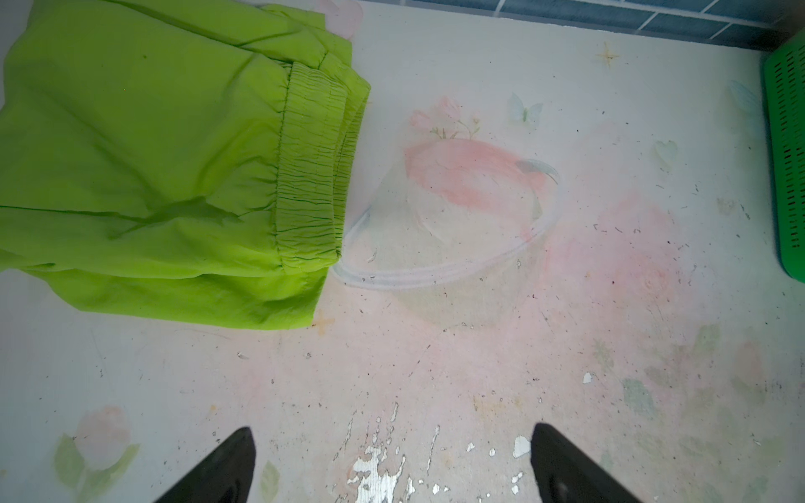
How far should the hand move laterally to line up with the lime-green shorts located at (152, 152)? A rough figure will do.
The horizontal offset in the image from the tool tip to the lime-green shorts located at (152, 152) is 20 cm to the left.

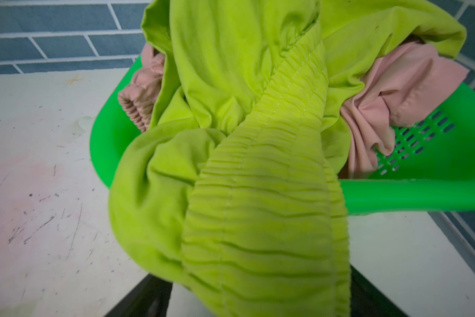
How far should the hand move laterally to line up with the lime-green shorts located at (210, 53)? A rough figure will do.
The horizontal offset in the image from the tool tip to the lime-green shorts located at (210, 53) is 2 cm to the left.

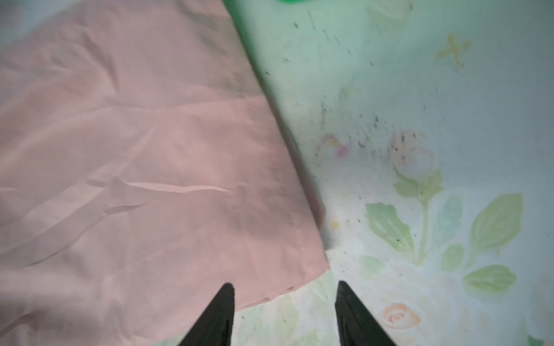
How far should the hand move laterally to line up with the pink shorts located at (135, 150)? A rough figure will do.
The horizontal offset in the image from the tool tip to the pink shorts located at (135, 150) is 13 cm to the left.

